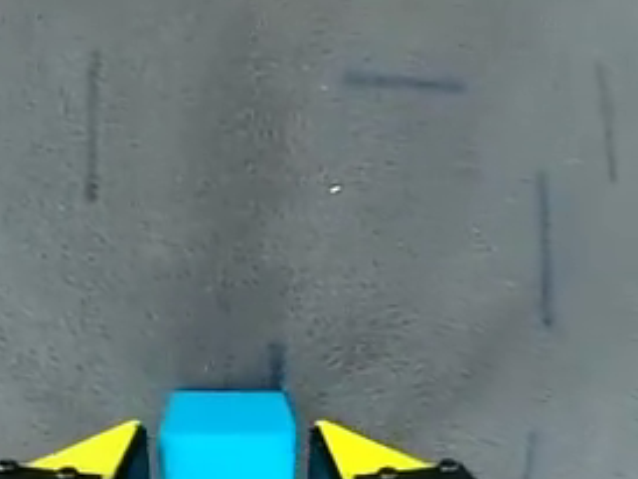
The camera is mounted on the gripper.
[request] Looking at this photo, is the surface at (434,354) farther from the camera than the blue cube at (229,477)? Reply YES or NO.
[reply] YES
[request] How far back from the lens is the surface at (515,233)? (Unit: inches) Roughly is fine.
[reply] About 5 in.
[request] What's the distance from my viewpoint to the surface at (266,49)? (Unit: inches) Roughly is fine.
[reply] Somewhere near 5 in.
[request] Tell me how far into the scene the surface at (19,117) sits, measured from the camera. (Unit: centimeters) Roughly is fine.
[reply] The surface at (19,117) sits about 12 cm away.
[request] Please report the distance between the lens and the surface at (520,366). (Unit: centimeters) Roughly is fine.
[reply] 14 cm.
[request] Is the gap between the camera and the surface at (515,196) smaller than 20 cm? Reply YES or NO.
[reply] YES
